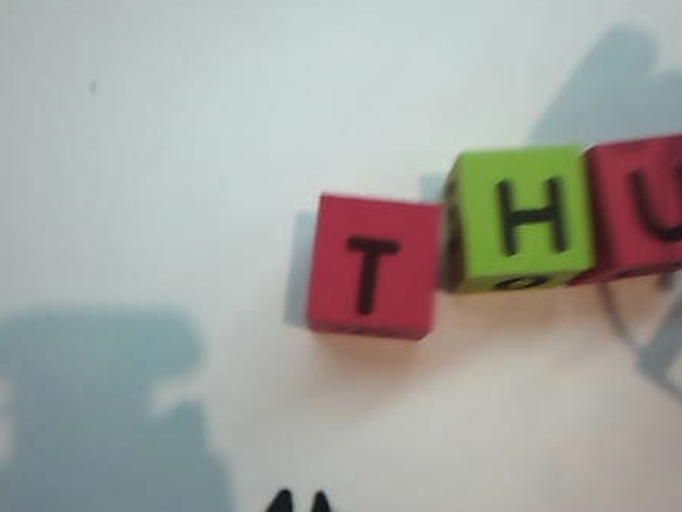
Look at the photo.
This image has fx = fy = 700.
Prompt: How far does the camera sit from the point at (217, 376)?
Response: Its depth is about 31.6 centimeters.

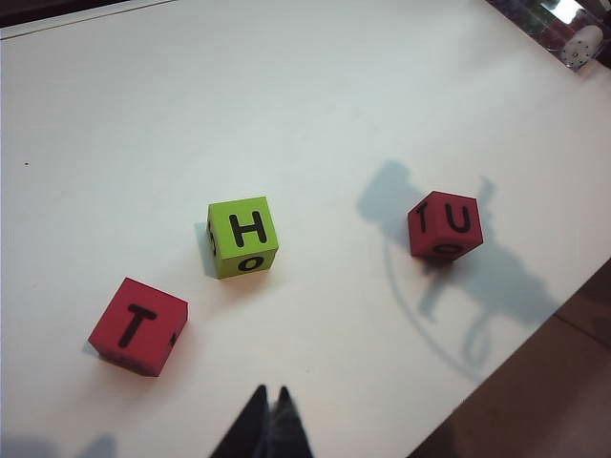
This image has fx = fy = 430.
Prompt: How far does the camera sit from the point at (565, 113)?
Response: Its depth is about 62.9 centimeters.

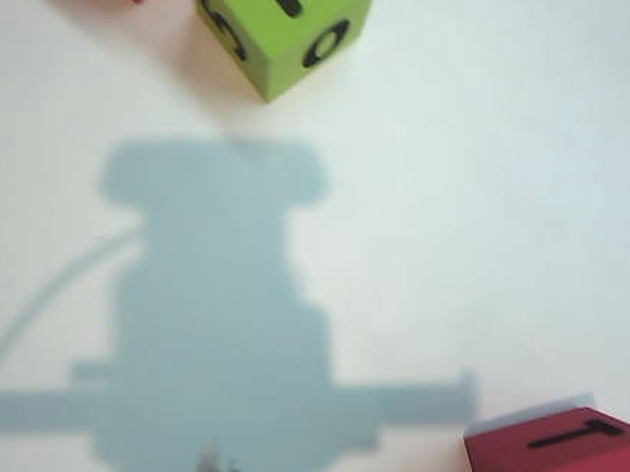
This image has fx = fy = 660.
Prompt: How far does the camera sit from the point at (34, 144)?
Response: Its depth is about 26.5 centimeters.

